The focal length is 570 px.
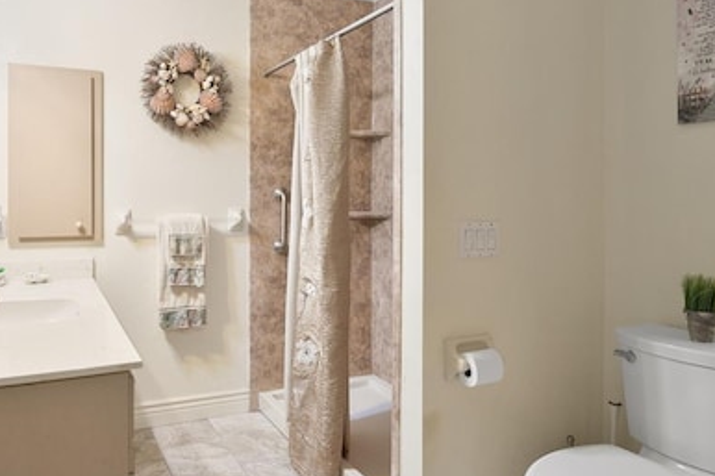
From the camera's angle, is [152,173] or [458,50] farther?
[152,173]

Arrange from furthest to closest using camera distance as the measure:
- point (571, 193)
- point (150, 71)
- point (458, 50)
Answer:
point (150, 71) → point (571, 193) → point (458, 50)

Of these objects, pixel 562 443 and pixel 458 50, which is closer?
pixel 458 50

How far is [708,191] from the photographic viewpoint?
189 centimetres

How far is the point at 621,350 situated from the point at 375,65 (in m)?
2.12

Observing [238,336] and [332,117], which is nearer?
[332,117]

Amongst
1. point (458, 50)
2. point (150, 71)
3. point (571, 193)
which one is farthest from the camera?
point (150, 71)

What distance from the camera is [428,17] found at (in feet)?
5.67

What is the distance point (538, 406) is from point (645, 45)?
1.32 metres

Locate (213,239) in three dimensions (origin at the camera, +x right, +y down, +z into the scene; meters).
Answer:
(-0.77, 0.00, 2.98)

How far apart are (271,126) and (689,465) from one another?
7.49 feet

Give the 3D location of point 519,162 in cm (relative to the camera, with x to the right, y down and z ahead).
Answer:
(55, -27, 197)

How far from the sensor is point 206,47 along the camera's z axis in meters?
2.85

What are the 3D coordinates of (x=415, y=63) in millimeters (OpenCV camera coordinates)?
(182, -554, 1763)

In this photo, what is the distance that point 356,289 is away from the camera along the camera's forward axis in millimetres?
3462

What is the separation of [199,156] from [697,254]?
7.22ft

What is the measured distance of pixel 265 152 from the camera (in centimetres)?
305

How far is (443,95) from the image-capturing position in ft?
5.83

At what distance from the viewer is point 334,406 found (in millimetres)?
2364

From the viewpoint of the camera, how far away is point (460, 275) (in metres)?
1.87

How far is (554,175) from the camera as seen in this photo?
6.76 ft

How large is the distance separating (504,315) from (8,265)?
2.13 metres

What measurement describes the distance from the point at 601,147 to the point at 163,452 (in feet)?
7.49
